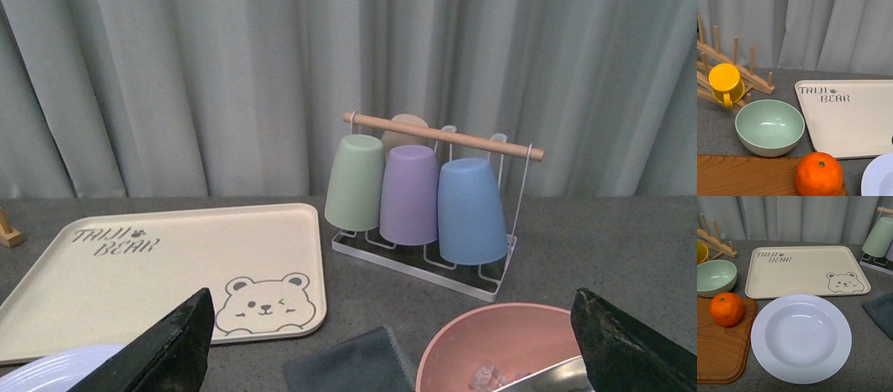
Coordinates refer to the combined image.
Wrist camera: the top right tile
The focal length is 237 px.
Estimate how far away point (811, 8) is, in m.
0.65
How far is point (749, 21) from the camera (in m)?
0.67
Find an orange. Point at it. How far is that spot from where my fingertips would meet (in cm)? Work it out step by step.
Where the fingertips would meet: pixel (795, 130), depth ≈ 10.2 cm
Orange: pixel (819, 177), depth ≈ 34.1 cm
Ahead = object depth - fingertip depth = 34.1 - 10.2 = 23.9 cm
Right of the fingertips ≈ 6.0 cm
Down from the fingertips ≈ 11.2 cm
Distance = sqrt(ahead^2 + right^2 + down^2) = sqrt(23.9^2 + 6.0^2 + 11.2^2) = 27.1 cm
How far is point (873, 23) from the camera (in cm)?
67.0
